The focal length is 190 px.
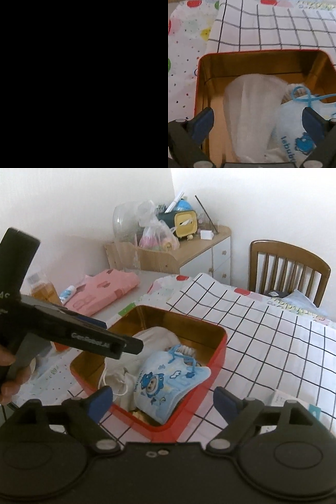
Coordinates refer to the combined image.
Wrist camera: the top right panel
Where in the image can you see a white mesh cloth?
(253, 99)

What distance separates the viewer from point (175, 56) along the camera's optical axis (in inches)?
12.62

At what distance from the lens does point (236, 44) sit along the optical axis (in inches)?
13.56

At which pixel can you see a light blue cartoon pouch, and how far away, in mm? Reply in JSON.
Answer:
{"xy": [295, 132], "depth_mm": 200}

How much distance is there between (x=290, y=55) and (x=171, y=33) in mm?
247

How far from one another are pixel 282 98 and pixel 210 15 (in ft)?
0.889

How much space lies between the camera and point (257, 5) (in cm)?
41.5

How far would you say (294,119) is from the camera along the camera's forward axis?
207 millimetres

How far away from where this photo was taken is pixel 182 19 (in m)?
0.370

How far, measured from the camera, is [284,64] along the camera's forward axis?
278 millimetres

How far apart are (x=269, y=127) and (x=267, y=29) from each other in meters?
0.227

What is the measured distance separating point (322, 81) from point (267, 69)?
0.087 metres

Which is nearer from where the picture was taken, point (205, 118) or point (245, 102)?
point (205, 118)

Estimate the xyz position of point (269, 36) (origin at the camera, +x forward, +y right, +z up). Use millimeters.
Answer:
(360, 35, 94)

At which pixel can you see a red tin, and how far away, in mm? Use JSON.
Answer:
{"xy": [260, 52], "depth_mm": 253}

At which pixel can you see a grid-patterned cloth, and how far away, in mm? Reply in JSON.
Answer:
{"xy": [335, 34], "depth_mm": 378}

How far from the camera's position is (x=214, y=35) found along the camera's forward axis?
1.088ft

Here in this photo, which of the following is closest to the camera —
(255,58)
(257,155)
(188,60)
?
(257,155)

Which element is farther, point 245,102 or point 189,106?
point 189,106

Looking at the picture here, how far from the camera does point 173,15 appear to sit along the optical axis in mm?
362

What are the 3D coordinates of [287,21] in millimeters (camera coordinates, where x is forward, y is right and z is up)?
(391, 78, 136)
